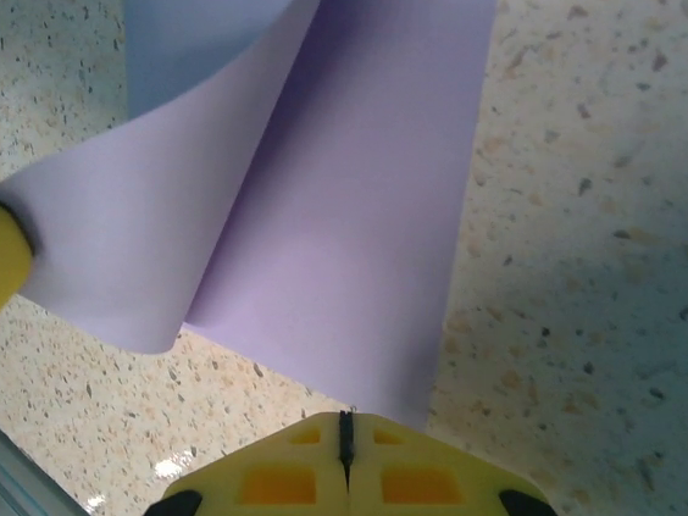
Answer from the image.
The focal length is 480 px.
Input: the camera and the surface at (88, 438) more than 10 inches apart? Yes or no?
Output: no
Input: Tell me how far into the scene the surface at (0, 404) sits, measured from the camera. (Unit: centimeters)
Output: 24.2 centimeters
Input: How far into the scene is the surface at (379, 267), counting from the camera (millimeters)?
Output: 97 millimeters
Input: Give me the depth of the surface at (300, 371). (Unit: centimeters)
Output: 11.5 centimeters
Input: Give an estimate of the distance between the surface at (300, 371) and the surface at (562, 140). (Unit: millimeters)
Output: 76 millimeters
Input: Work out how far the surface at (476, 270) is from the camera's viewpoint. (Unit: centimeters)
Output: 8.6 centimeters
